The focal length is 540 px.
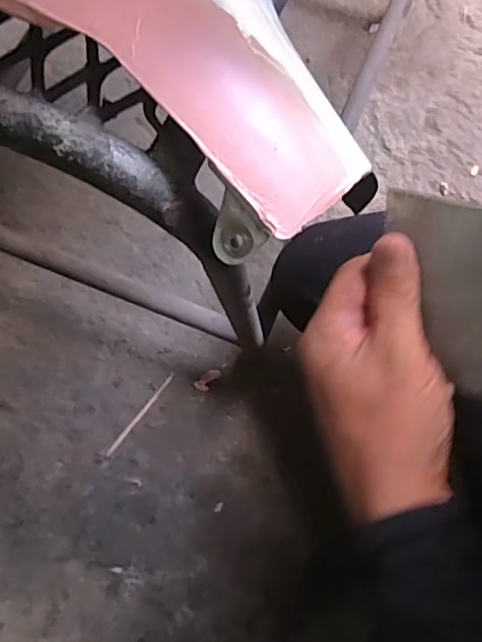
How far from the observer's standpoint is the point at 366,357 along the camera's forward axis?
0.232 metres

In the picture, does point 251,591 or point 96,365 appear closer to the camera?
point 251,591

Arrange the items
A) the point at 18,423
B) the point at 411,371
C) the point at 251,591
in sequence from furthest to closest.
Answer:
the point at 18,423
the point at 251,591
the point at 411,371

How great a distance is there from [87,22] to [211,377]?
1.696 ft

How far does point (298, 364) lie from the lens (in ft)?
2.324

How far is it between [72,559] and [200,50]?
2.010 ft

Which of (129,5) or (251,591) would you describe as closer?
(129,5)

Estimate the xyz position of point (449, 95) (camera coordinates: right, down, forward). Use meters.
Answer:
(0.324, -0.351, 0.792)

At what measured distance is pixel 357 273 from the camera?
0.261 metres

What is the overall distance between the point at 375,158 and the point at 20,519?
0.671m

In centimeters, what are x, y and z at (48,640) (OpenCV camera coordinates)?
(-21.3, 35.9, 65.6)

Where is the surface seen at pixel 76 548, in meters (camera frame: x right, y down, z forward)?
(-0.188, 0.263, 0.670)

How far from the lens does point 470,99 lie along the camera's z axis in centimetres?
78.8

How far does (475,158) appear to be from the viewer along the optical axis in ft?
2.486

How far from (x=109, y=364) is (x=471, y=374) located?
1.820 feet

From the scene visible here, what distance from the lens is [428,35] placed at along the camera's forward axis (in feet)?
2.695

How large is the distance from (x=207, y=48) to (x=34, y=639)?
67.4cm

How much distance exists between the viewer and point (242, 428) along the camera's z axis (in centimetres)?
69.0

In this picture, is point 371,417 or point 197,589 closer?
point 371,417

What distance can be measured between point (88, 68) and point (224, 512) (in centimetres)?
53.3

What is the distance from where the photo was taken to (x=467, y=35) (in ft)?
2.688

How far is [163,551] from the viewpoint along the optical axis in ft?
2.187

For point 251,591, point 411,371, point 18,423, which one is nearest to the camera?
point 411,371
